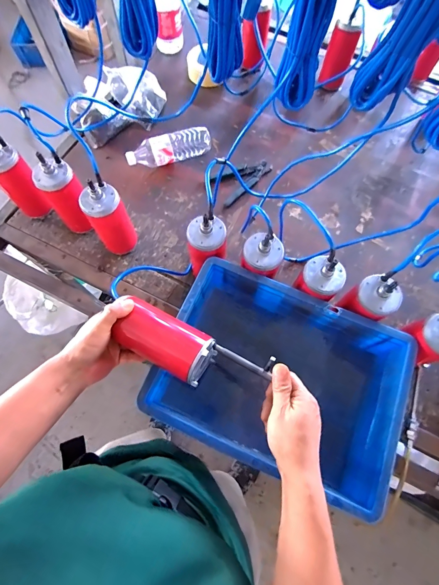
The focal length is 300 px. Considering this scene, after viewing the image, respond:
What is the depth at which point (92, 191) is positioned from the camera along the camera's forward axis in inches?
22.30

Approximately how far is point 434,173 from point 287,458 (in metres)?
0.866

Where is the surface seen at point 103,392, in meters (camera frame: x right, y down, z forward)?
(-0.508, 0.437, 1.322)

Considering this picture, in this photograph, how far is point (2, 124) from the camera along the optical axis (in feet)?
1.949

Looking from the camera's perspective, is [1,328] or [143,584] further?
[1,328]

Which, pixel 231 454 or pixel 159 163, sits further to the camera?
pixel 159 163

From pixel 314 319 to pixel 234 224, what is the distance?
0.320 meters

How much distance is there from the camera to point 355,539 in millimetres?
1208

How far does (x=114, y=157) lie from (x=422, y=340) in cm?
85.3

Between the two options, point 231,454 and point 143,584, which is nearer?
point 143,584

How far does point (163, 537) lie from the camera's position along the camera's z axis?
0.965 feet

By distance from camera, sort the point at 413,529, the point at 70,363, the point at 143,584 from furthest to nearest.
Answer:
the point at 413,529 → the point at 70,363 → the point at 143,584

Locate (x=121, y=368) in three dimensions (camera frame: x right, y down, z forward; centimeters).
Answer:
(-43.3, 33.6, 134.2)

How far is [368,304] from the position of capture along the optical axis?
52.5cm

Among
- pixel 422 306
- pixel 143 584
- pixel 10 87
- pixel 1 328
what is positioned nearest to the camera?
pixel 143 584

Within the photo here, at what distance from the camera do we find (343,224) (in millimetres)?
767

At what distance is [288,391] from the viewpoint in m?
0.411

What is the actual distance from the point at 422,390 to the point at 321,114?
77.1cm

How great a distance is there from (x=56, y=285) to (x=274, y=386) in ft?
1.889

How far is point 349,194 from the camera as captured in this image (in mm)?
794

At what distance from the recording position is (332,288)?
531 mm

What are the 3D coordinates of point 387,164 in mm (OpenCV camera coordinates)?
(460, -351, 827)

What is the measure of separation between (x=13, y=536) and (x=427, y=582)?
1.584 metres
